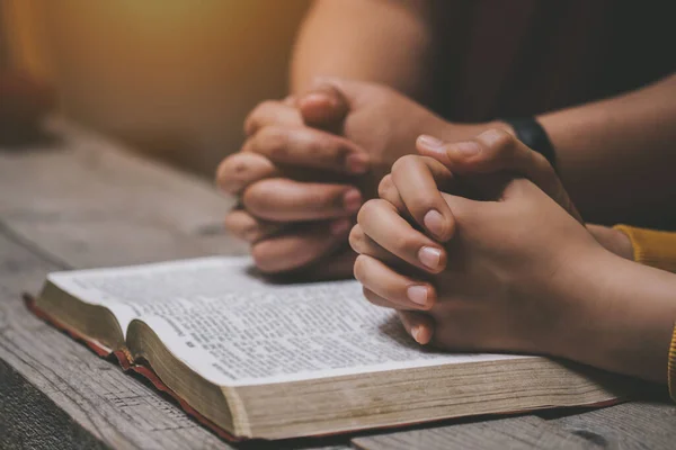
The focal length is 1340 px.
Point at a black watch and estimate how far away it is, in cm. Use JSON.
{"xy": [533, 136], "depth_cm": 78.6}
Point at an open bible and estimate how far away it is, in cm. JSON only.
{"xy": [291, 352], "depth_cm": 64.1}
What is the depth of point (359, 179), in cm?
79.7
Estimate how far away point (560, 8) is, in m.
0.968
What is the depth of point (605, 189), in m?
0.813
